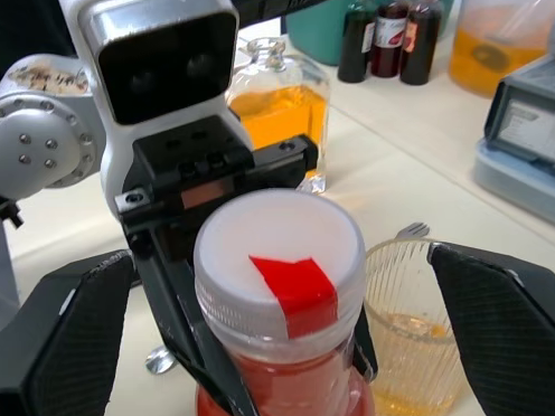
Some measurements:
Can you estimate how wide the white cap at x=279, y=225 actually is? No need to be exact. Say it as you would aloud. Three centimetres.
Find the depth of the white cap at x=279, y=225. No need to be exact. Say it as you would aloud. Ten centimetres.
